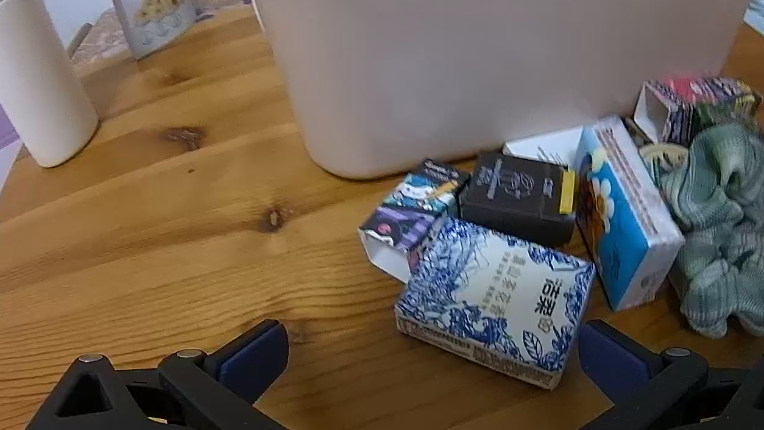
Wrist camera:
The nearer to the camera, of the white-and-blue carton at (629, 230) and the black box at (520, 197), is the white-and-blue carton.
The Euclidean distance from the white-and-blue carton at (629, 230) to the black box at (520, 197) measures 2 inches.
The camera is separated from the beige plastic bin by 6 inches.
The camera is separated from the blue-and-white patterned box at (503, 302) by 6 inches.
